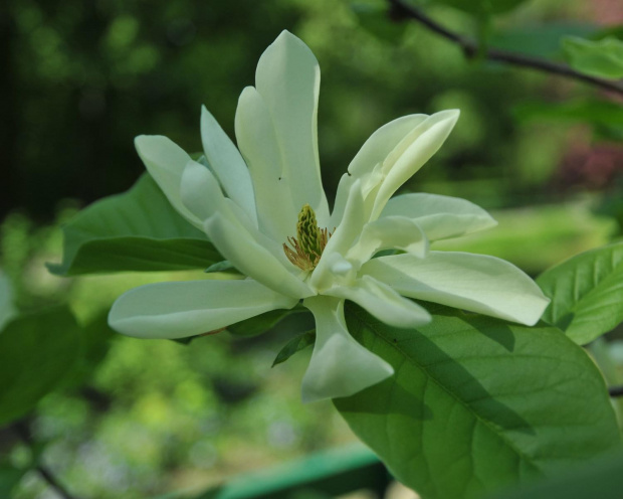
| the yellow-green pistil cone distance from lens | 43 cm. |
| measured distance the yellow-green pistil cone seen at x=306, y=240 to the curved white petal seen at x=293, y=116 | 5 cm. |
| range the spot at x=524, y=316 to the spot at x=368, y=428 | 7 cm. |
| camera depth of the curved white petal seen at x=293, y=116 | 42 cm. |
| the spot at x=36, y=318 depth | 50 cm. |
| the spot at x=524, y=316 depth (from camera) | 36 cm. |
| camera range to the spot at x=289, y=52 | 41 cm. |
